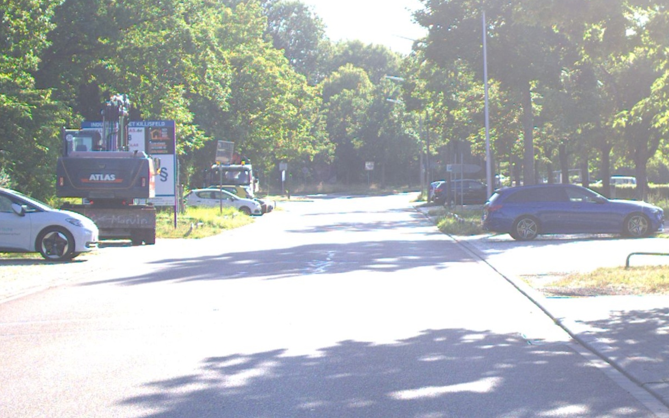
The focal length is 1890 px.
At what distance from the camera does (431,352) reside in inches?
683

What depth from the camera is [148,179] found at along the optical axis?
50.8 m

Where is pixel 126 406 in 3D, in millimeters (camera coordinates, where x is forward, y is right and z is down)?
(12912, -1415, 1340)

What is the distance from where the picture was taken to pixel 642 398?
44.3ft

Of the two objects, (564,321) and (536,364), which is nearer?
(536,364)

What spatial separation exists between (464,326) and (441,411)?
7.84 m

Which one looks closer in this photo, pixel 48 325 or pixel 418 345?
pixel 418 345

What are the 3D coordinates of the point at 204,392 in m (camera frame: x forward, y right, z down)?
(13.75, -0.95, 1.33)

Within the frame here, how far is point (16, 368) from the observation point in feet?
53.9

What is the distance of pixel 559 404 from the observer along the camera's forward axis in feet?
42.8

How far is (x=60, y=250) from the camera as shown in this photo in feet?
130

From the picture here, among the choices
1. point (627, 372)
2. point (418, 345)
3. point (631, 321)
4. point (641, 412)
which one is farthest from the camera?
point (631, 321)

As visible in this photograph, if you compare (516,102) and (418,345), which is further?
(516,102)

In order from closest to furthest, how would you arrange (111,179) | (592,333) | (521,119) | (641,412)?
1. (641,412)
2. (592,333)
3. (111,179)
4. (521,119)

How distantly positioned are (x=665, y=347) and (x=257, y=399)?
5.64 meters

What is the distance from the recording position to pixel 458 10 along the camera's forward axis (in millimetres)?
59213

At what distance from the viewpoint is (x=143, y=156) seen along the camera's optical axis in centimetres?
5124

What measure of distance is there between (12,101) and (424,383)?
161 feet

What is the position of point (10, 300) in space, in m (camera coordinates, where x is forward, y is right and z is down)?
(27.12, -4.64, 1.30)

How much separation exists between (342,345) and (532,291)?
925 cm

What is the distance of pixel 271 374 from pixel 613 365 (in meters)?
3.06

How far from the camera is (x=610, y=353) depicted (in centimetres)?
1736

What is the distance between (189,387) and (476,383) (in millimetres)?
2208
